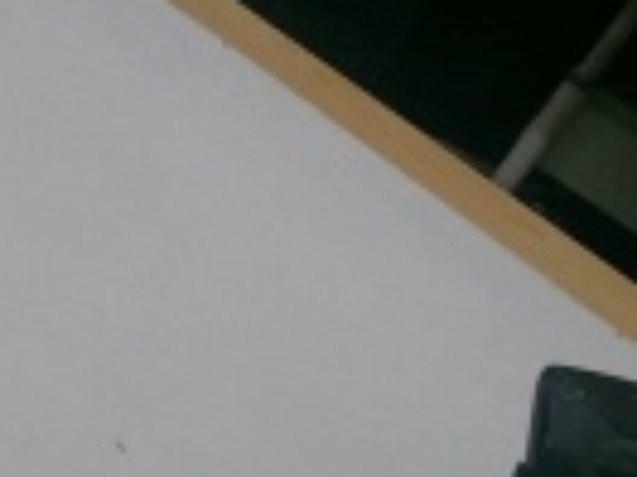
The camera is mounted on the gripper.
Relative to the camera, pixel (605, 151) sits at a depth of 1.74 meters.
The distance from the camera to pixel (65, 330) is 0.27 meters.
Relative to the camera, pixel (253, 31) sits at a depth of 0.55 meters.
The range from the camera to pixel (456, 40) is 1.76 meters.
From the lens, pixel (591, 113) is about 1.73 meters away.
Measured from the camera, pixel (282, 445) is 0.28 meters away.
